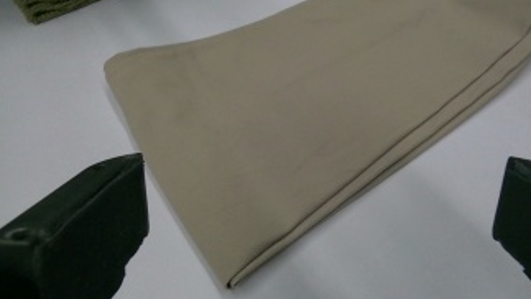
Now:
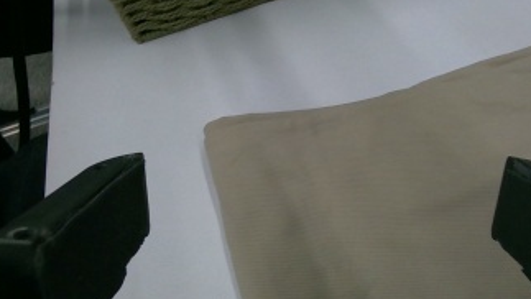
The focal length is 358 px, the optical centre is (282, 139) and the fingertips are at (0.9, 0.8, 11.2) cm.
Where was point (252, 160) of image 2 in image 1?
[145, 80]
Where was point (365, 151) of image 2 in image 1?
[232, 62]
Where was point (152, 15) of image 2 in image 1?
out of view
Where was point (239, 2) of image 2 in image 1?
out of view
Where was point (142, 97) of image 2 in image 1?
[45, 63]
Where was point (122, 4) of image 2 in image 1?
out of view
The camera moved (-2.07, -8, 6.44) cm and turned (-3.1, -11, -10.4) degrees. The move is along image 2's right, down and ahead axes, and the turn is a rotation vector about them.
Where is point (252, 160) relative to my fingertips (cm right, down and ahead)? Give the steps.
In image 1: (145, 80)
Lens distortion: small
Corrected for the turn = (145, 80) rotated by (3.1, 11, 10.4) degrees = (232, 46)
Parallax in y = 46 - 160 = -114 px
Pixels from centre = 46 - 139 = -93 px
Depth = (focal length * move down - pixels from centre * move ahead) / parallax = (358 * (-8) - (-93) * 6.44) / (-114) = (-2864 - (-598.92)) / (-114) = -2265.08 / (-114) = 19.9 cm
Right of the camera = (x - centre x) * depth / focal length = (252 - 282) * 19.9 / 358 = -1.7 cm
Down from the camera = (y - centre y) * depth / focal length = (160 - 139) * 19.9 / 358 = 1.2 cm
Offset = (right, down, depth) - fingertips = (-1.7, 1.2, 19.9) - (0.9, 0.8, 11.2) = (-2.6, 0.4, 8.7) cm
Between the fingers? no
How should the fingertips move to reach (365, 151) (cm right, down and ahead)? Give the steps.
In image 1: (232, 62)
Lens distortion: small
Corrected for the turn = (232, 62) rotated by (3.1, 11, 10.4) degrees = (317, 40)
Parallax in y = 40 - 151 = -111 px
Pixels from centre = 40 - 139 = -99 px
Depth = (focal length * move down - pixels from centre * move ahead) / parallax = (358 * (-8) - (-99) * 6.44) / (-111) = (-2864 - (-637.56)) / (-111) = -2226.44 / (-111) = 20.1 cm
Right of the camera = (x - centre x) * depth / focal length = (365 - 282) * 20.1 / 358 = 4.7 cm
Down from the camera = (y - centre y) * depth / focal length = (151 - 139) * 20.1 / 358 = 0.7 cm
Offset = (right, down, depth) - fingertips = (4.7, 0.7, 20.1) - (0.9, 0.8, 11.2) = (3.8, -0.1, 8.9) cm
Between the fingers? no
